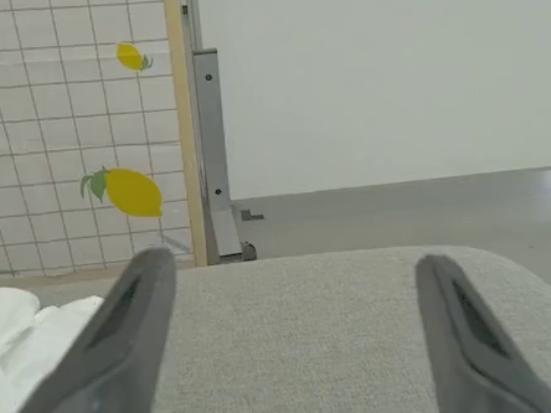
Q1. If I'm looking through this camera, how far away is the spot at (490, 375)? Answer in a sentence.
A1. Relative to the camera, the spot at (490, 375) sits at a depth of 7.9 centimetres.

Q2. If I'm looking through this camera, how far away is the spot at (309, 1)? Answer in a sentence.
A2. Relative to the camera, the spot at (309, 1) sits at a depth of 100.9 centimetres.

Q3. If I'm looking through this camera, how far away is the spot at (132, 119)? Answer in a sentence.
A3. Relative to the camera, the spot at (132, 119) sits at a depth of 89.7 centimetres.

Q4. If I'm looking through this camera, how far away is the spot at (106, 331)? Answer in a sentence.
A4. Relative to the camera, the spot at (106, 331) sits at a depth of 8.8 centimetres.

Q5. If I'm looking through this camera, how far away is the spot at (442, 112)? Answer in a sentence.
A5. Relative to the camera, the spot at (442, 112) sits at a depth of 113.9 centimetres.

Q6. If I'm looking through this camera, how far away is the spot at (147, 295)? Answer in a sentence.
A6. Relative to the camera, the spot at (147, 295) sits at a depth of 9.5 centimetres.

